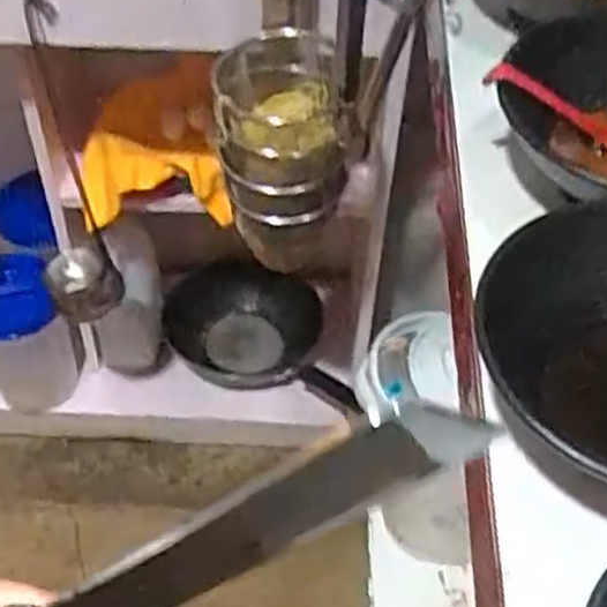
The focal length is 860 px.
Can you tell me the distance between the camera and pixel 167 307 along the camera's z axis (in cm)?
145.0

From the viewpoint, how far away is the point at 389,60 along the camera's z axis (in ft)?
2.709

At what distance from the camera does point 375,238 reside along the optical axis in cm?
132.2

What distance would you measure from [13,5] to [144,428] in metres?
0.770

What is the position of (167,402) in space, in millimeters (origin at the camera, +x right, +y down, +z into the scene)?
(-253, 184, 1586)

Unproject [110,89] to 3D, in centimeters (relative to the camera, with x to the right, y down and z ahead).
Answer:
(-29.1, -31.8, 133.0)

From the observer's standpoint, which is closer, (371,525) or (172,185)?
(172,185)

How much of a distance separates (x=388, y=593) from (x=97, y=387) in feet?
2.154

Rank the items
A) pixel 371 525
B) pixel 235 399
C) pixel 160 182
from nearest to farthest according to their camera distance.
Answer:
pixel 160 182 → pixel 371 525 → pixel 235 399

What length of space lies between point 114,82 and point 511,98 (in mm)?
853

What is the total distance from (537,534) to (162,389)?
1196mm

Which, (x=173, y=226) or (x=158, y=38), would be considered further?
(x=173, y=226)

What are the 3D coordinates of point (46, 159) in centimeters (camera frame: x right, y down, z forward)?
(-35.5, -19.6, 120.8)

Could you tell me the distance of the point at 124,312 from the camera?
1460 millimetres

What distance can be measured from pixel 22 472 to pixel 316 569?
0.572 metres

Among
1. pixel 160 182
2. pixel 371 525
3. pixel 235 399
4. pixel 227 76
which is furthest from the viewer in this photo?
pixel 235 399

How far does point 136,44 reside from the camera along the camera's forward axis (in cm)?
98.1

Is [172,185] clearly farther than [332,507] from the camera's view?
No

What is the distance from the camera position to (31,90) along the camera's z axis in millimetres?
1345

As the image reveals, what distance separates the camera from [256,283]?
1437 mm

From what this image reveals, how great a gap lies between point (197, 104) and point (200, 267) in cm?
24.6

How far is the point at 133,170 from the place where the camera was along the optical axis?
3.887ft

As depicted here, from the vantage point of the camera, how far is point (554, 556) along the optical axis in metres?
0.435
